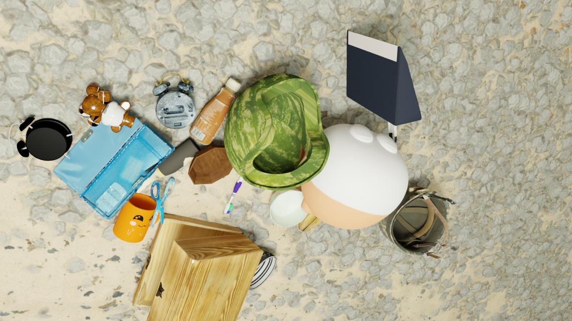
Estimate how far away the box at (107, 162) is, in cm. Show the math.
Opposite edges: (147, 124), (80, 197)
Physical span ≈ 22.5 cm
Span in pixels = √((147 - 80)² + (197 - 124)²) = 99 px
Focal length ≈ 410 px
Distance from the camera = focal length · physical span / span in pixels = 410 · 22.5 / 99 = 93.2 cm
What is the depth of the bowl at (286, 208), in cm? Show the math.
Opposite edges: (269, 213), (307, 213)
Physical span ≈ 10.5 cm
Span in pixels = 307 - 269 = 38 px
Distance from the camera = focal length · physical span / span in pixels = 410 · 10.5 / 38 = 113.3 cm
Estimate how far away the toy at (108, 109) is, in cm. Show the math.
Opposite edges: (83, 100), (132, 126)
Physical span ≈ 12.0 cm
Span in pixels = √((132 - 83)² + (126 - 100)²) = 55 px
Distance from the camera = focal length · physical span / span in pixels = 410 · 12.0 / 55 = 89.5 cm
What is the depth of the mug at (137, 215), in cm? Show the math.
Opposite edges: (145, 194), (125, 241)
Physical span ≈ 12.7 cm
Span in pixels = √((145 - 125)² + (241 - 194)²) = 51 px
Distance from the camera = focal length · physical span / span in pixels = 410 · 12.7 / 51 = 102.1 cm
